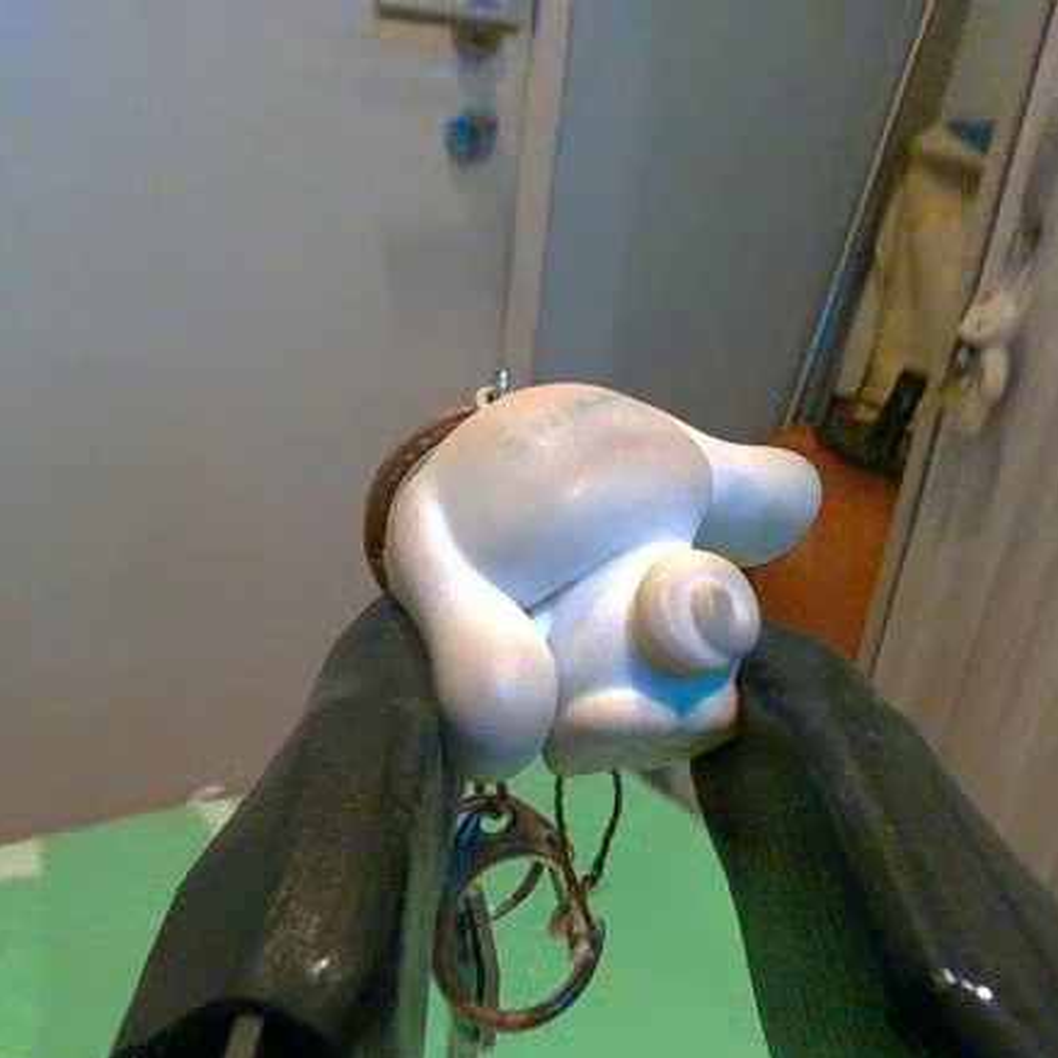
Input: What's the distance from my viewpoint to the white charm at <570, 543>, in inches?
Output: Approximately 3.5 in.
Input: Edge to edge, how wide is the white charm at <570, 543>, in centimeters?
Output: Approximately 3.5 cm.
